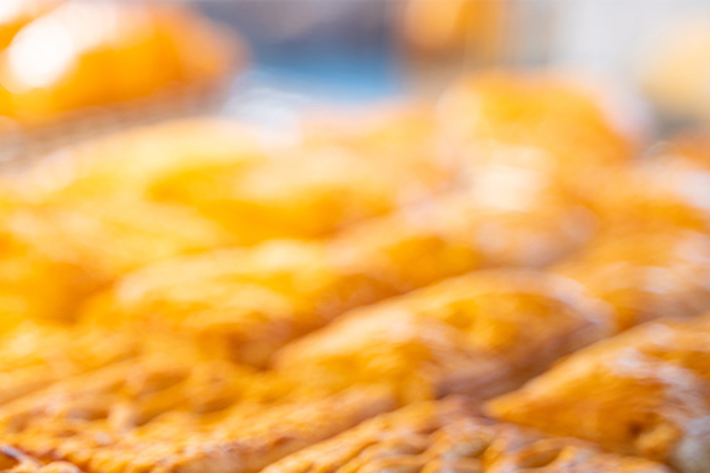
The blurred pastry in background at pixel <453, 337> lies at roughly 49 cm from the camera.
